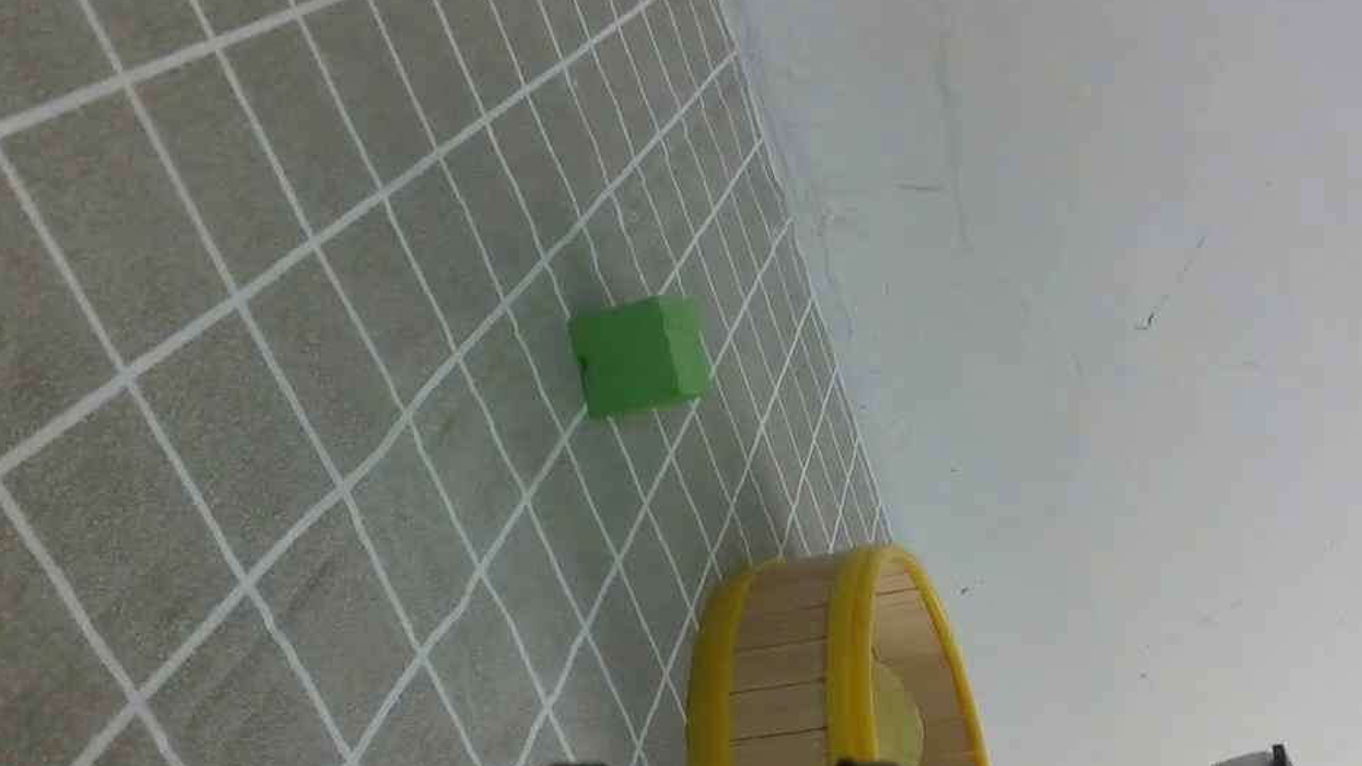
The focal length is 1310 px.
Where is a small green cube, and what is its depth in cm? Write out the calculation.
Pixel: (642, 352)
Edges: (581, 370), (702, 341)
Size in the image = √((702 − 581)² + (370 − 341)²) = 124 px
True size ≈ 4.6 cm
Depth = focal length × true size / size in the image = 1310 × 4.6 / 124 = 48.6 cm
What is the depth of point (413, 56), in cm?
37.7
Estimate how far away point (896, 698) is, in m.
0.63
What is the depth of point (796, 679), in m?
0.46
